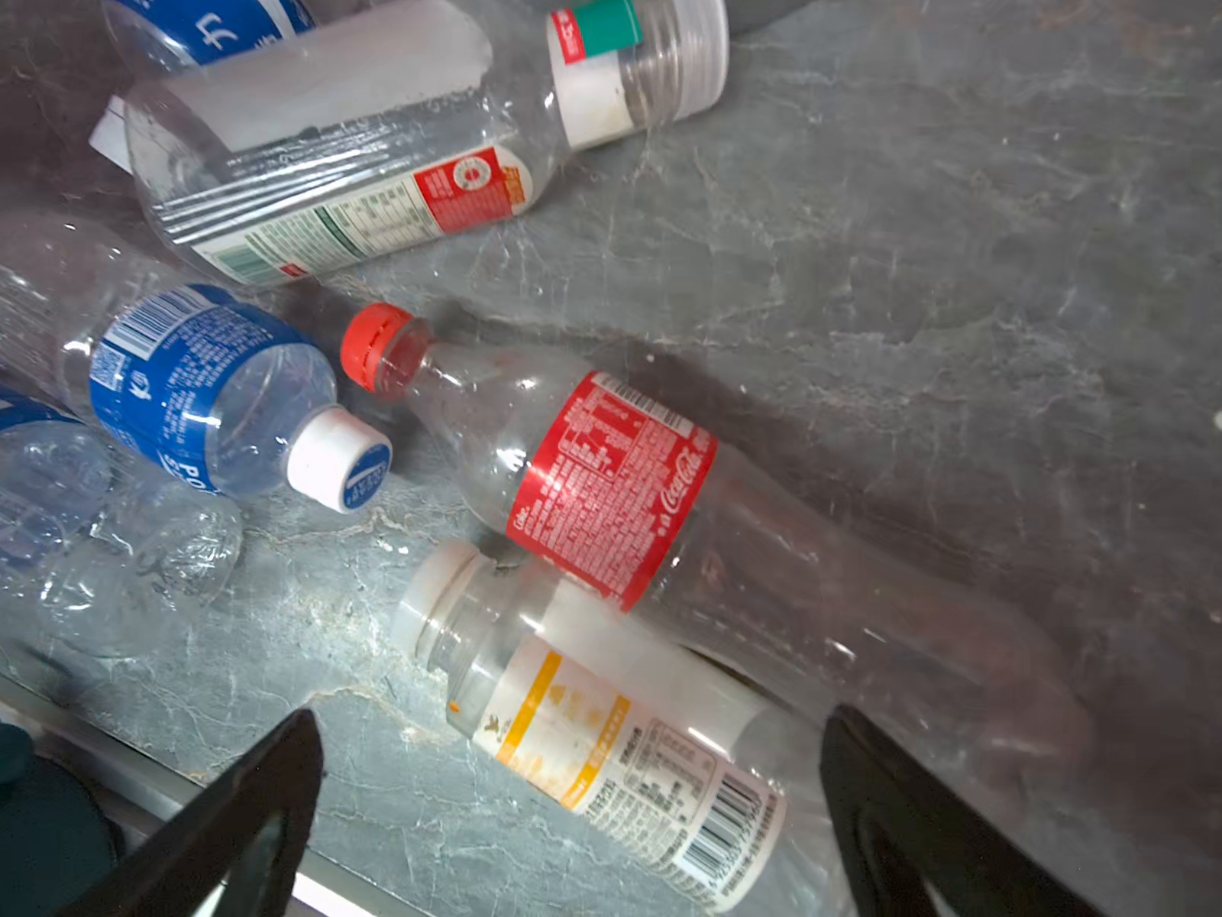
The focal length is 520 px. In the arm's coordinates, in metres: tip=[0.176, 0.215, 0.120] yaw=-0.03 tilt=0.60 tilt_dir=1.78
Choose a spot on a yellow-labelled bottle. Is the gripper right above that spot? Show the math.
Yellow-labelled bottle: pixel (633, 763)
Spot straight below the gripper: (590, 654)
Offset right in the image ≈ 0.013 m
Offset up in the image ≈ -0.026 m
Image right, in the arm's axes = (cos(yaw), sin(yaw)) = (cos(-0.03), sin(-0.03)) = (1.000, -0.030)
Image up, in the arm's axes = (-sin(yaw), cos(yaw)) = (0.030, 1.000)
Move = offset right · image right + offset up · image up = 0.013 · (1.000, -0.030) + (-0.026) · (0.030, 1.000) = (0.012, -0.026) m
Goal = tip + move = (0.176, 0.215) + (0.012, -0.026) = (0.188, 0.189) m
Distance to move = √(0.012² + (-0.026)²) = 0.029 m
Lined up (within 0.02 m)? 0.029 ≥ 0.02, so no
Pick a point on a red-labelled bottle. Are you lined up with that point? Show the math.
Red-labelled bottle: pixel (610, 484)
Spot straight below the gripper: (590, 654)
Offset right in the image ≈ 0.008 m
Offset up in the image ≈ 0.045 m
Image right, in the arm's axes = (cos(yaw), sin(yaw)) = (cos(-0.03), sin(-0.03)) = (1.000, -0.030)
Image up, in the arm's axes = (-sin(yaw), cos(yaw)) = (0.030, 1.000)
Move = offset right · image right + offset up · image up = 0.008 · (1.000, -0.030) + 0.045 · (0.030, 1.000) = (0.009, 0.045) m
Goal = tip + move = (0.176, 0.215) + (0.009, 0.045) = (0.185, 0.260) m
Distance to move = √(0.009² + 0.045²) = 0.046 m
Lined up (within 0.02 m)? 0.046 ≥ 0.02, so no
